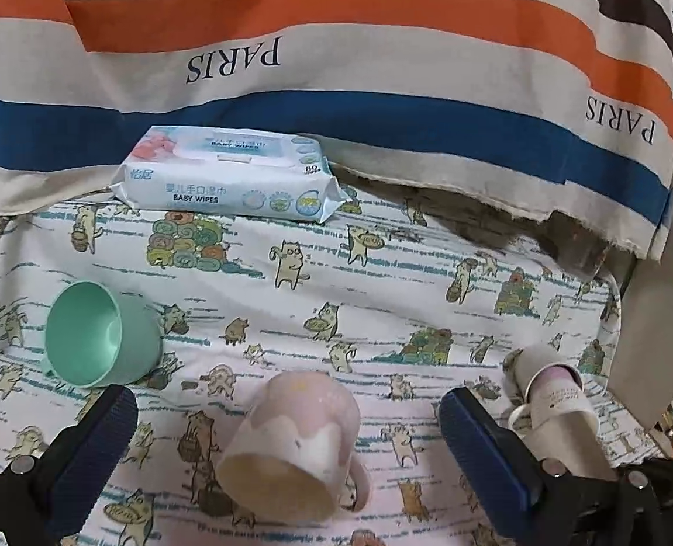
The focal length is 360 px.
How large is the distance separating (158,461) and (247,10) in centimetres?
43.6

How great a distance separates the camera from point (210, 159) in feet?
0.966

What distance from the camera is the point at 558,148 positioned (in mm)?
327

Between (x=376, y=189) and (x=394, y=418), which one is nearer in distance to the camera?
(x=394, y=418)

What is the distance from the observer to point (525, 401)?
38.2 centimetres

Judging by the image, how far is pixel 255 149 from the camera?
326 mm

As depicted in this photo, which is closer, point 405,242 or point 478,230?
point 405,242

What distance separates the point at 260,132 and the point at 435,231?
24.3 cm

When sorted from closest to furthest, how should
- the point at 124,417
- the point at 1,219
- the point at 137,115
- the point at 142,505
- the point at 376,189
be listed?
1. the point at 124,417
2. the point at 142,505
3. the point at 1,219
4. the point at 137,115
5. the point at 376,189

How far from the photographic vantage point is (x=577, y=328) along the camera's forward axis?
508mm

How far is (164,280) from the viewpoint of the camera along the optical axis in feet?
1.009

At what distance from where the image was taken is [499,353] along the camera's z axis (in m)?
0.481

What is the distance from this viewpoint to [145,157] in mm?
275

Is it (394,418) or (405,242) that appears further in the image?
(405,242)

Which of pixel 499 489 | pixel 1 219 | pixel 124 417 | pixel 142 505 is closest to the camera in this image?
pixel 499 489

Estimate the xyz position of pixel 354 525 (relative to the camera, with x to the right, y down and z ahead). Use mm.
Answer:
(20, 188, 222)

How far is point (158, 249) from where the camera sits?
0.975 ft

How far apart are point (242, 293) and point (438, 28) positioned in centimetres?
34.4

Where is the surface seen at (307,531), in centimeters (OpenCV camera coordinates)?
(-1.4, 18.5, 20.9)

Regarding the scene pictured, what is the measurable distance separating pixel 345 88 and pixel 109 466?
37.4 centimetres

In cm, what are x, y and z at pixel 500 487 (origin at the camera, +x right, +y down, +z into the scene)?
(4.1, 5.0, 6.8)

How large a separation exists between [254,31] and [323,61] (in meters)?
0.084

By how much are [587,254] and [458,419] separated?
49.6cm
